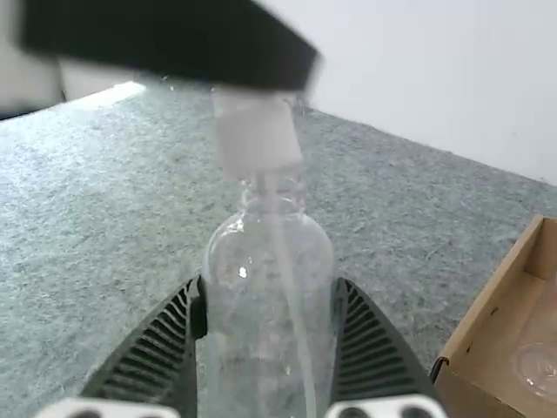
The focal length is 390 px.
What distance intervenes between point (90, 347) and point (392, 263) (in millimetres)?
243

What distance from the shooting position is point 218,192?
40.2 centimetres

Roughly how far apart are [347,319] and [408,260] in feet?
0.83

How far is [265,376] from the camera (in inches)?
5.44

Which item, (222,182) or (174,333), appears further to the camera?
(222,182)

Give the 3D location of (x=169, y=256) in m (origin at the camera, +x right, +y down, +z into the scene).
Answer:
(-0.099, 0.039, 0.331)

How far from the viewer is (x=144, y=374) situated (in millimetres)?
89

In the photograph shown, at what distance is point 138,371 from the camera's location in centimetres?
8.9

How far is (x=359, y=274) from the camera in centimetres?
33.6

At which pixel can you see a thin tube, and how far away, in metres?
[287,287], 0.127 metres

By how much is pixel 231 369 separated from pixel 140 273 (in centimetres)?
20.7

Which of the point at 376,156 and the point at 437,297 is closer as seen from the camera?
the point at 437,297

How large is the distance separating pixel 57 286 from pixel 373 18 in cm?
44.8

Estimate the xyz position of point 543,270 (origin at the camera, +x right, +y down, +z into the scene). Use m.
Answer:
(0.208, 0.049, 0.319)

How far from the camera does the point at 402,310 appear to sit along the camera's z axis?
1.009 feet

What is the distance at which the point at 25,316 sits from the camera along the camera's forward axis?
284 mm

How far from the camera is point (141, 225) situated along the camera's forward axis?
36.2cm

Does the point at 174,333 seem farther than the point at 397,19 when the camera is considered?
No
